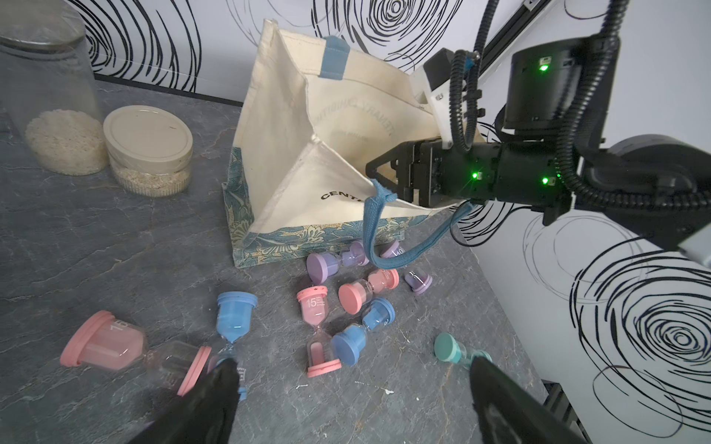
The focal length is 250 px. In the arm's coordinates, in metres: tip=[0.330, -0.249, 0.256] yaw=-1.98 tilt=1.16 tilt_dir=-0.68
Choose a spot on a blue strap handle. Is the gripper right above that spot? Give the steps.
Blue strap handle: pixel (376, 202)
Where the gripper would land: (231, 393)
Offset right in the picture ≈ 0.053 m
Offset up in the picture ≈ 0.130 m
Picture right, in the arm's axes = (cos(yaw), sin(yaw)) = (cos(-1.98), sin(-1.98)) = (-0.398, -0.917)
Picture up, in the arm's axes = (-sin(yaw), cos(yaw)) = (0.917, -0.398)
Move = offset right × picture right + offset up × picture up = 0.053 × (-0.398, -0.917) + 0.130 × (0.917, -0.398) = (0.098, -0.100) m
Target = tip + move = (0.330, -0.249) + (0.098, -0.100) = (0.428, -0.349) m
Distance to move = √(0.098² + (-0.100)²) = 0.140 m
Lined up (within 0.02 m)? 0.140 ≥ 0.02, so no
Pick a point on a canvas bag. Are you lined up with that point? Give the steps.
Canvas bag: pixel (331, 108)
Where the gripper would land: (231, 393)
Offset right in the picture ≈ 0.019 m
Offset up in the picture ≈ 0.296 m
Picture right, in the arm's axes = (cos(yaw), sin(yaw)) = (cos(-1.98), sin(-1.98)) = (-0.398, -0.917)
Picture up, in the arm's axes = (-sin(yaw), cos(yaw)) = (0.917, -0.398)
Move = offset right × picture right + offset up × picture up = 0.019 × (-0.398, -0.917) + 0.296 × (0.917, -0.398) = (0.264, -0.135) m
Target = tip + move = (0.330, -0.249) + (0.264, -0.135) = (0.594, -0.384) m
Distance to move = √(0.264² + (-0.135)²) = 0.297 m
Lined up (within 0.02 m)? 0.297 ≥ 0.02, so no
